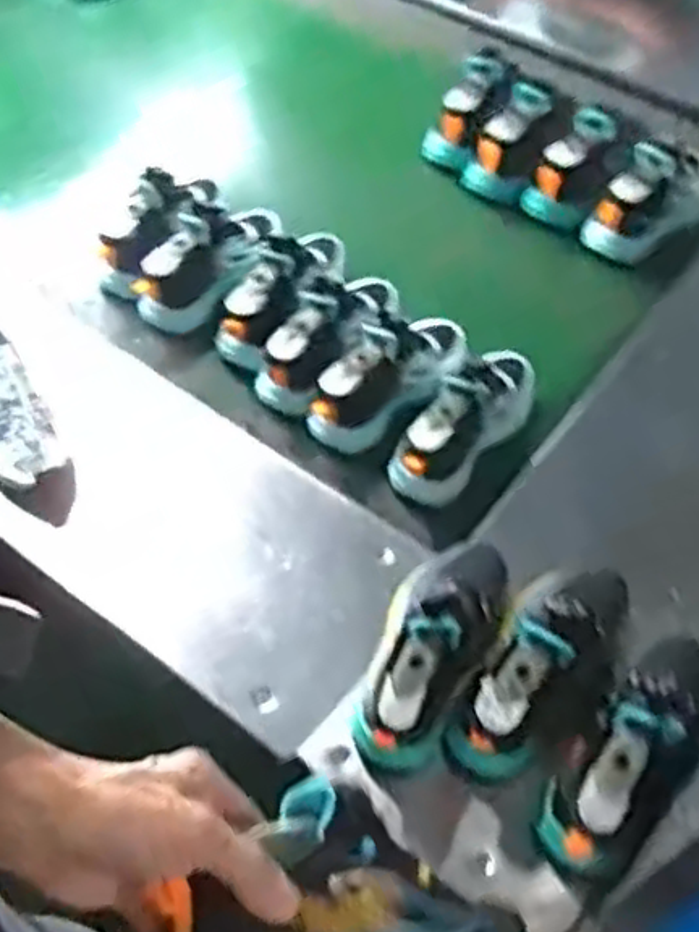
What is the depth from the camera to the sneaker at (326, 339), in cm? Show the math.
Edge pixels: (381, 278), (265, 406)
Real span across the line of sight ≈ 18.2 cm
Span in pixels = √((381 - 265)² + (406 - 278)²) = 173 px
Focal length ≈ 1000 px
Distance from the camera = focal length · real span / span in pixels = 1000 · 18.2 / 173 = 105.2 cm
